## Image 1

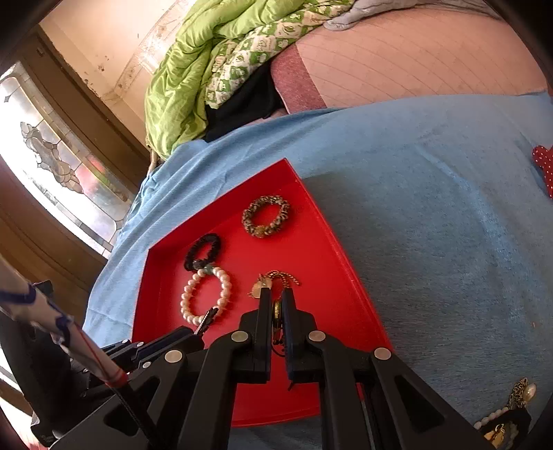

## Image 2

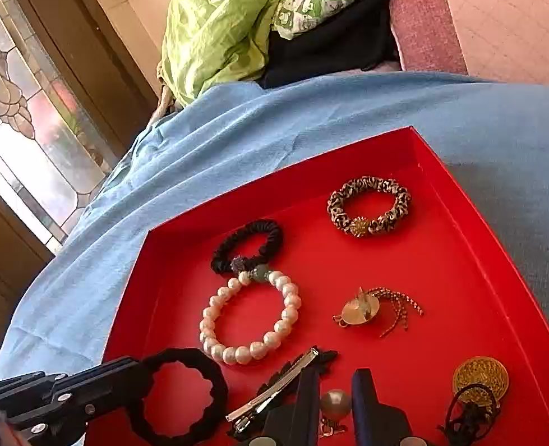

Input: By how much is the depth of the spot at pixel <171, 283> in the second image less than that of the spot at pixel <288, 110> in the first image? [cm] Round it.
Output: 17 cm
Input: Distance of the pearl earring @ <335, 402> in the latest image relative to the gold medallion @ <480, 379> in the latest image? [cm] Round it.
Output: 7 cm
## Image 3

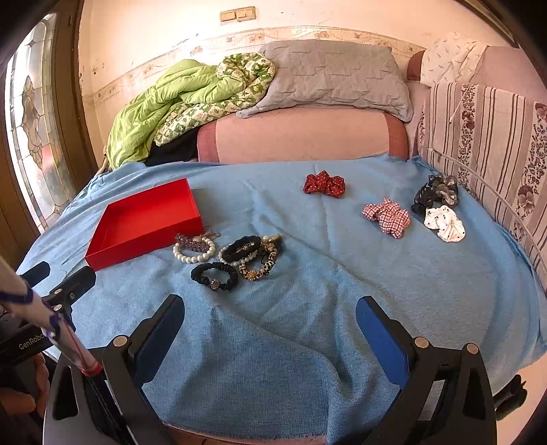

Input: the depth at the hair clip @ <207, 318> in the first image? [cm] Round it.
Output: 16 cm
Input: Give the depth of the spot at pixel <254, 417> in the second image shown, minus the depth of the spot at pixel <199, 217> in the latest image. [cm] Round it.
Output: -19 cm
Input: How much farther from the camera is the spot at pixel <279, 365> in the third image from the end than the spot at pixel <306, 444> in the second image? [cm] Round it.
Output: 6 cm
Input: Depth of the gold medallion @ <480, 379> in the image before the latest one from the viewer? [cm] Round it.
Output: 11 cm
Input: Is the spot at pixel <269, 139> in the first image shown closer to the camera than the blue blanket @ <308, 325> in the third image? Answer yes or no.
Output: No
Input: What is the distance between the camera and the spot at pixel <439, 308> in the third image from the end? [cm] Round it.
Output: 10 cm
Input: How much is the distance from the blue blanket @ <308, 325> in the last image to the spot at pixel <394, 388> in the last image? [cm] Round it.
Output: 11 cm
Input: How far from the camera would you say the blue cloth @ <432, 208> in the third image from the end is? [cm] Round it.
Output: 14 cm
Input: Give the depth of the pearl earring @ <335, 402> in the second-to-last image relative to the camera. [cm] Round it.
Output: 10 cm
